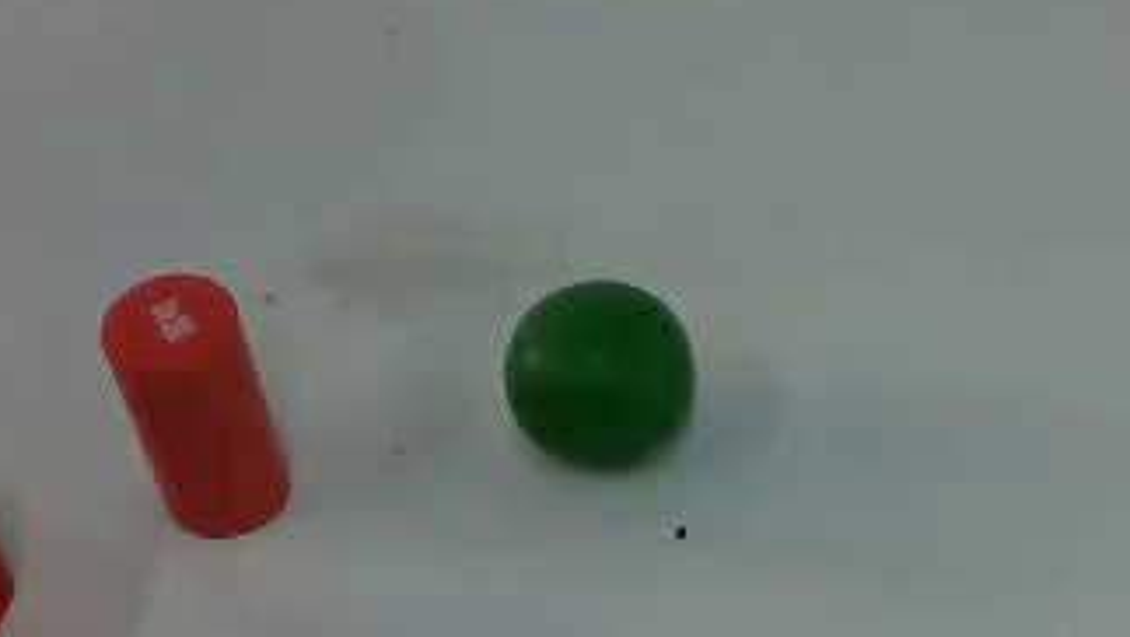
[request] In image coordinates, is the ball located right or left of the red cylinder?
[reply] Right.
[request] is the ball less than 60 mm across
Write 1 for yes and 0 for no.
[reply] 1
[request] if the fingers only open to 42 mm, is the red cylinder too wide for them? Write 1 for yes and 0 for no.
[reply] 0
